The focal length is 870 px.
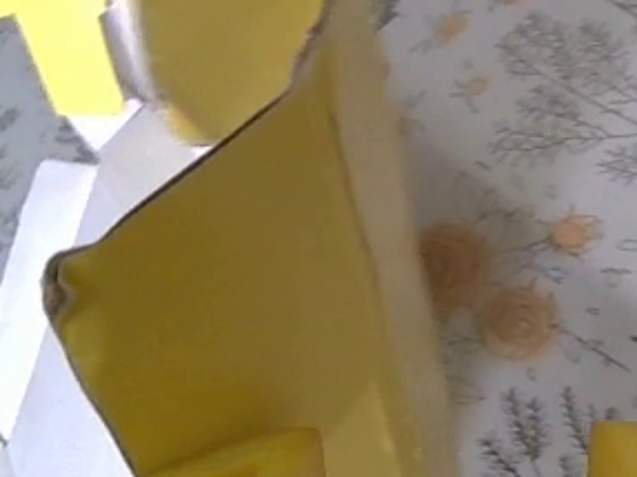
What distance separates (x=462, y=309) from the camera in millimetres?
320

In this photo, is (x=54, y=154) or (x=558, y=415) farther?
(x=54, y=154)

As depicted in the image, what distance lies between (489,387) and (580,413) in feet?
0.11

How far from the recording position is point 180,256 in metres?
0.08

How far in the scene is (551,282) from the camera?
307 mm

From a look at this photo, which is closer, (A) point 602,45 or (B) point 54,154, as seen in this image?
(A) point 602,45

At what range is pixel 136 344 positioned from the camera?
0.08 meters

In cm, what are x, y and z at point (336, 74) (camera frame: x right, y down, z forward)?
(0.2, -1.8, 9.5)

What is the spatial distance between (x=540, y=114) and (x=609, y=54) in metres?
0.04

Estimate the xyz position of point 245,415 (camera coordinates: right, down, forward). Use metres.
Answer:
(-0.007, 0.018, 0.094)

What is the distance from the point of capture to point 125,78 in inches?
12.22

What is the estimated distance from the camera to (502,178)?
339mm

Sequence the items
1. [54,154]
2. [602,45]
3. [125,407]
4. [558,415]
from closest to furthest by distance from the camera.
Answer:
1. [125,407]
2. [558,415]
3. [602,45]
4. [54,154]

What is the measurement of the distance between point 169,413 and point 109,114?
24.7 cm

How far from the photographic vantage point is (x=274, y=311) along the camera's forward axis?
3.61 inches

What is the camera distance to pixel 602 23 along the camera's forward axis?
35.1cm

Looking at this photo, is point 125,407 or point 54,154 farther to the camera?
point 54,154

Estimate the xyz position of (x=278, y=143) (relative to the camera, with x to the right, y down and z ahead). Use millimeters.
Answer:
(-4, -10, 87)

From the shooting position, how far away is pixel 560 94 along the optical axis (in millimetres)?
345

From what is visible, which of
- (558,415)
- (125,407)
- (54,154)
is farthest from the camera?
(54,154)
